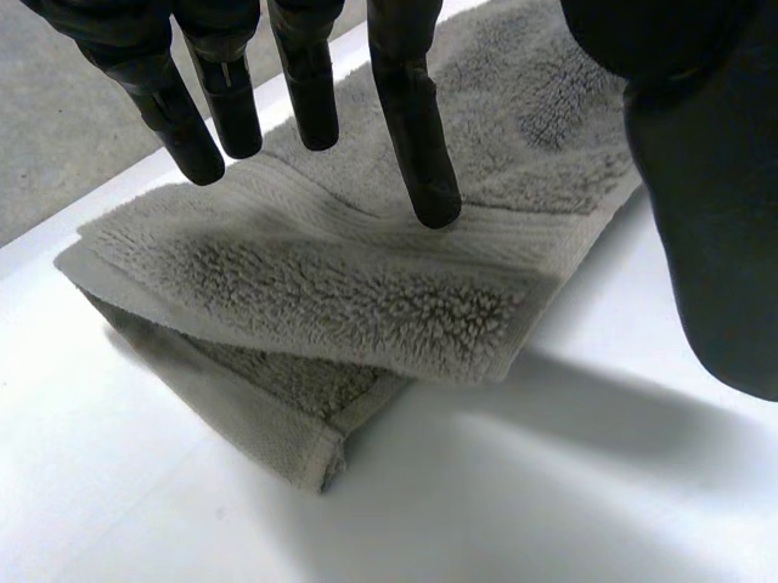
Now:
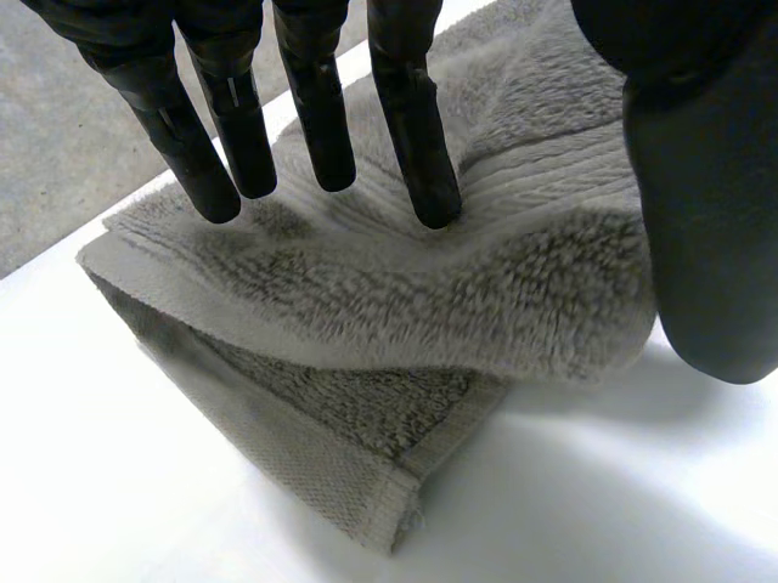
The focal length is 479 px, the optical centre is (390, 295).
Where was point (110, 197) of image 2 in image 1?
[90, 181]
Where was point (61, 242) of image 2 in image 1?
[41, 225]
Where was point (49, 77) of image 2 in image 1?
[29, 61]
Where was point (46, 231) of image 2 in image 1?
[26, 213]
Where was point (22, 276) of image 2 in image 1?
[3, 257]
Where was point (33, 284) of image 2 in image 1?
[14, 265]
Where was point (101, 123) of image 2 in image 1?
[81, 109]
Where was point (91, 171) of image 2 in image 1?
[72, 156]
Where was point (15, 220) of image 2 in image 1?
out of view
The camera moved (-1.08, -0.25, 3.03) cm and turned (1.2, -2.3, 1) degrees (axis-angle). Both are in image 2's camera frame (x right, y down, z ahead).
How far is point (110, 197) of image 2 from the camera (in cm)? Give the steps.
In image 1: (90, 181)
Lens distortion: small
With the camera's turn undone = (90, 181) rotated by (-1.2, 2.3, -1) degrees = (116, 199)
Parallax in x = 116 − 110 = 6 px, too small to triangulate
Depth ≈ 56.8 cm
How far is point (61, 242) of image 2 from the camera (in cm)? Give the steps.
In image 1: (41, 225)
Lens distortion: small
With the camera's turn undone = (41, 225) rotated by (-1.2, 2.3, -1) degrees = (69, 243)
Parallax in x = 69 − 61 = 8 px, too small to triangulate
Depth ≈ 53.1 cm
